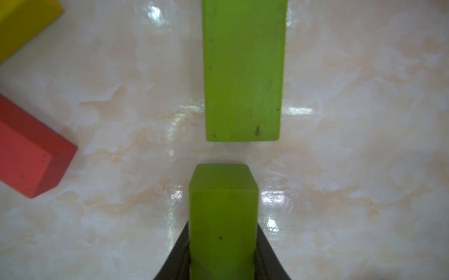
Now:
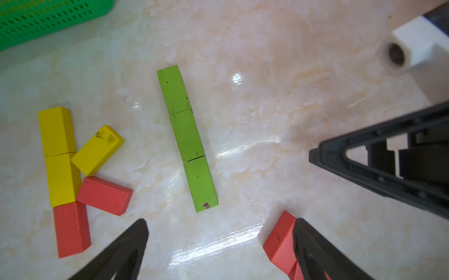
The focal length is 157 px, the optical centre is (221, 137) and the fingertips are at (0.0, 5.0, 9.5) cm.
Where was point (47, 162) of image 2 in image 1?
out of view
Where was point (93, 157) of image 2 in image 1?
out of view
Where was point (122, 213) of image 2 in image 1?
[39, 192]
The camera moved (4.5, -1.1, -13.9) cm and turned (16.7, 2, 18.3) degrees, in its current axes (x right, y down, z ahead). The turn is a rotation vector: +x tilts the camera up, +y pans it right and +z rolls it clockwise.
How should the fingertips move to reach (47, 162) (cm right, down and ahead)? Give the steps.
In image 1: out of view, so can't triangulate
Estimated depth ≈ 20.5 cm
Right of the camera ≈ -22.8 cm
Down from the camera ≈ 3.1 cm
Offset = (right, down, depth) − fingertips = (-22.8, 3.1, 20.5) − (0.0, 5.0, 9.5) = (-22.8, -1.9, 11.0) cm
If I closed now, would that point be between the fingertips? no
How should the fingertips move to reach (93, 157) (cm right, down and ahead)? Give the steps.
In image 1: out of view, so can't triangulate
Estimated depth ≈ 20.8 cm
Right of the camera ≈ -17.0 cm
Down from the camera ≈ 2.5 cm
Offset = (right, down, depth) − fingertips = (-17.0, 2.5, 20.8) − (0.0, 5.0, 9.5) = (-17.0, -2.5, 11.3) cm
If I closed now, would that point be between the fingertips? no
